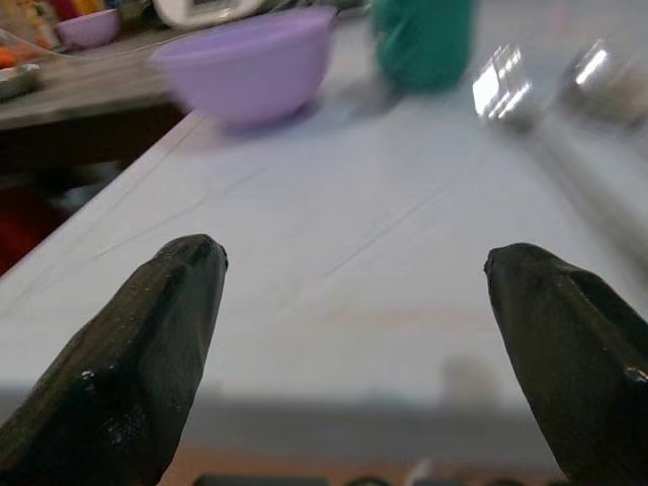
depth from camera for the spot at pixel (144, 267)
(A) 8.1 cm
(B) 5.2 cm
(A)
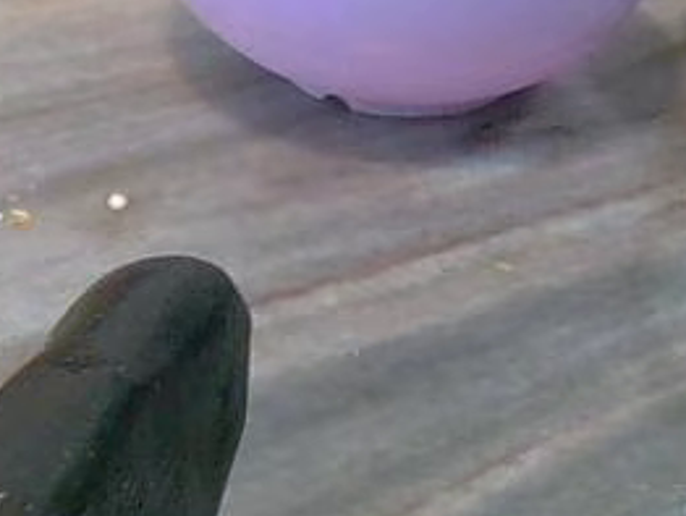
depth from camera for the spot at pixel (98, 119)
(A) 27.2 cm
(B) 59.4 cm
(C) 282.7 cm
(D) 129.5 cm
(A)
